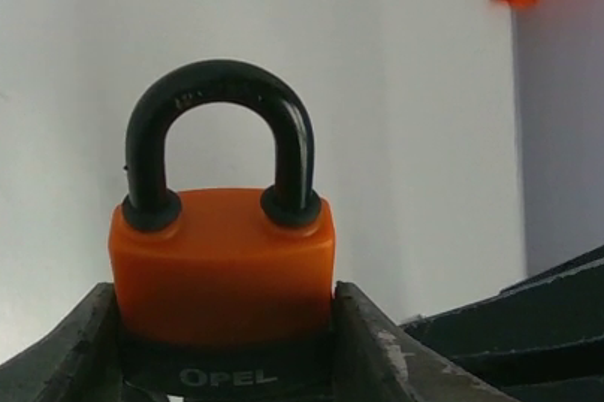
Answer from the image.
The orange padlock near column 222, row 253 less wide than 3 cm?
No

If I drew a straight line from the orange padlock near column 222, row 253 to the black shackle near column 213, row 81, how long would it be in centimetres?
3.1 cm

